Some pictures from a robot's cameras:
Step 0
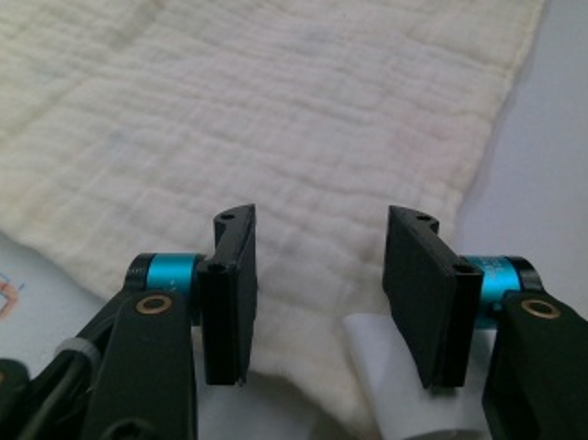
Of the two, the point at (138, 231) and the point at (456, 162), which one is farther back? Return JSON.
{"result": "point at (456, 162)"}
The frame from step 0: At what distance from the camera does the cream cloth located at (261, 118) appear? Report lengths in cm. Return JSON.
{"result_cm": 14.1}
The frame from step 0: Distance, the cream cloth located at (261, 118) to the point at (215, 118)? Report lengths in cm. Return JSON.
{"result_cm": 1.6}
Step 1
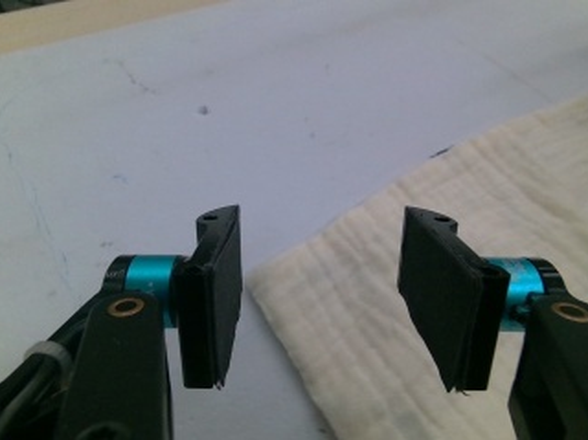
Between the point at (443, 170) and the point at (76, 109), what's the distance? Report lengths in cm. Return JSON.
{"result_cm": 19.2}
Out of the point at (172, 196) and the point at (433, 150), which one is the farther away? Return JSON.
{"result": "point at (433, 150)"}
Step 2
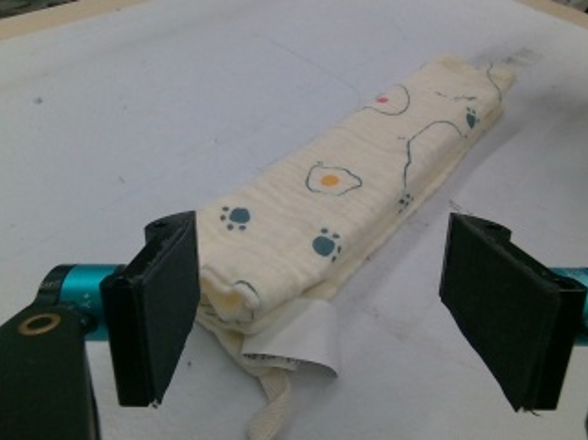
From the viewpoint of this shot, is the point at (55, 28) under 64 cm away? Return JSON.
{"result": true}
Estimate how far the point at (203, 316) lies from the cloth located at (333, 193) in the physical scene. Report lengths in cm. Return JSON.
{"result_cm": 8.9}
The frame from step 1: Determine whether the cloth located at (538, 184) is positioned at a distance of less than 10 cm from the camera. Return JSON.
{"result": false}
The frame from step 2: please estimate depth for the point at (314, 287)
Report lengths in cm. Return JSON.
{"result_cm": 18.2}
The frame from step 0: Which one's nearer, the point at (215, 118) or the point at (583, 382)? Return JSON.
{"result": "point at (583, 382)"}
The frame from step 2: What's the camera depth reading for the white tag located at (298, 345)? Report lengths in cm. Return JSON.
{"result_cm": 16.3}
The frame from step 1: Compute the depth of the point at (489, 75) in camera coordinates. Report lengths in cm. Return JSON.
{"result_cm": 26.3}
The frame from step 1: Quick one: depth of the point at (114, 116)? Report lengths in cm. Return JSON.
{"result_cm": 20.2}
